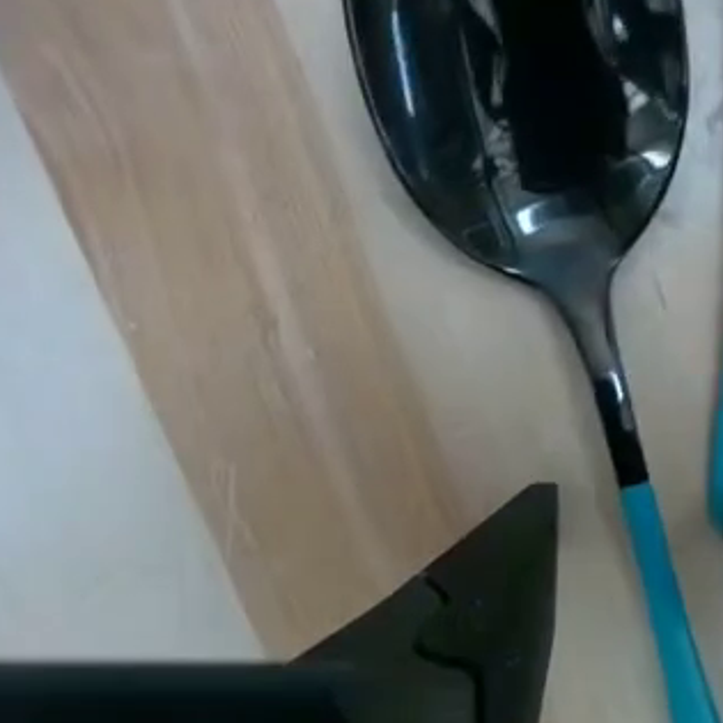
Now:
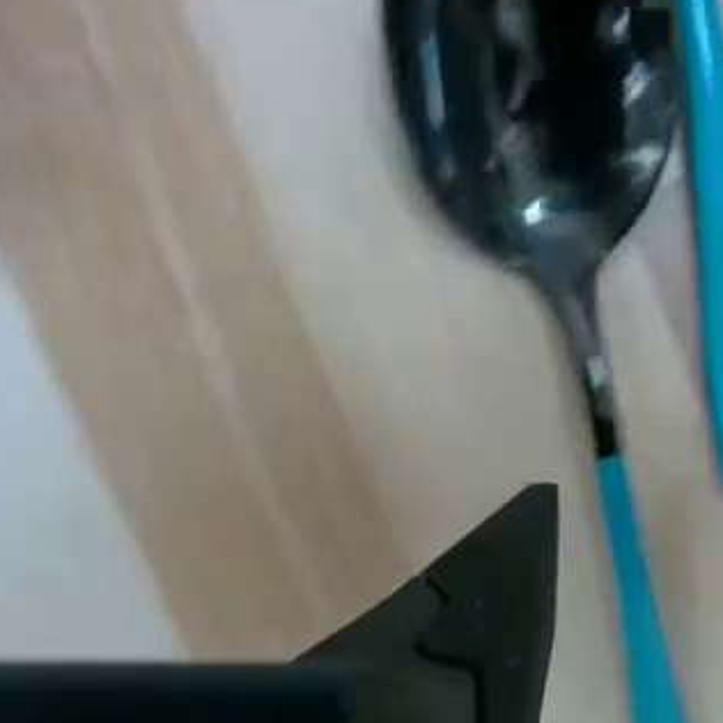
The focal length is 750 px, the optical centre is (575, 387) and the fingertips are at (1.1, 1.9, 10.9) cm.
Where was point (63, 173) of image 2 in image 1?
[147, 171]
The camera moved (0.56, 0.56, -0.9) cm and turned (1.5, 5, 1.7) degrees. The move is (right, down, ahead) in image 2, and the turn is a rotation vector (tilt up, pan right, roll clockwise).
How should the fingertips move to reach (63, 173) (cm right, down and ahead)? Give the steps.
Match in image 1: (147, 171)
Lens distortion: small
Corrected for the turn = (147, 171) rotated by (-1.5, -5, -1.7) degrees = (53, 195)
Parallax in y = 195 - 173 = 22 px
Pixels from centre = 195 - 387 = -192 px
Depth = (focal length · move down - pixels from centre · move ahead) / parallax = (750 · 0.56 - (-192) · (-0.9)) / 22 = (420 - 172.8) / 22 = 247.2 / 22 = 11.2 cm
Right of the camera = (x - centre x) · depth / focal length = (63 - 575) · 11.2 / 750 = -7.6 cm
Down from the camera = (y - centre y) · depth / focal length = (173 - 387) · 11.2 / 750 = -3.2 cm
From the fingertips = (right, down, depth) - fingertips = (-7.6, -3.2, 11.2) - (1.1, 1.9, 10.9) = (-8.7, -5.1, 0.3) cm
Would the fingertips close on that exact spot? no
